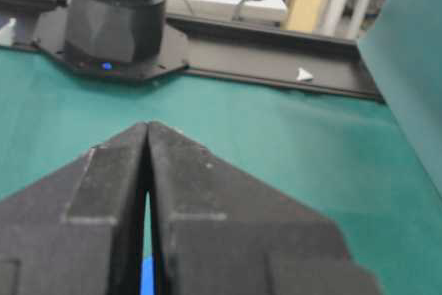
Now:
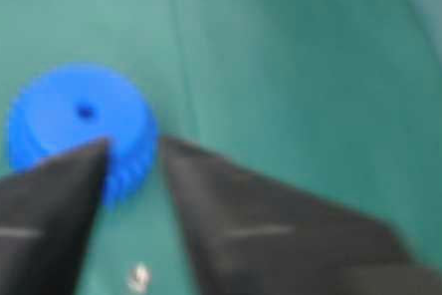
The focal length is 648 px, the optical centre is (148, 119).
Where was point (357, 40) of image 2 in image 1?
[425, 265]
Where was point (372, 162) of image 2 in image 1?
out of view
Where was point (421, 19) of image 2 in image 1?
out of view
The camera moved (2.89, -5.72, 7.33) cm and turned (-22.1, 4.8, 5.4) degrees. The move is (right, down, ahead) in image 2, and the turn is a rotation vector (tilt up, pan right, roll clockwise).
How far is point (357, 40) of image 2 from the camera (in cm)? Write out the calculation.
In image 1: (425, 265)
Lens distortion: small
Corrected for the turn = (425, 265) rotated by (22.1, -4.8, -5.4) degrees = (362, -12)
Shift in y = -12 - 40 = -52 px
Pixels from centre = -12 - 119 = -131 px
Depth = (focal length * move down - pixels from centre * move ahead) / shift = (648 * (-5.72) - (-131) * 7.33) / (-52) = (-3706.56 - (-960.23)) / (-52) = -2746.33 / (-52) = 52.8 cm
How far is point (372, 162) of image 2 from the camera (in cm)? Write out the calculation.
In image 1: out of view, so can't triangulate
Depth ~ 45.5 cm
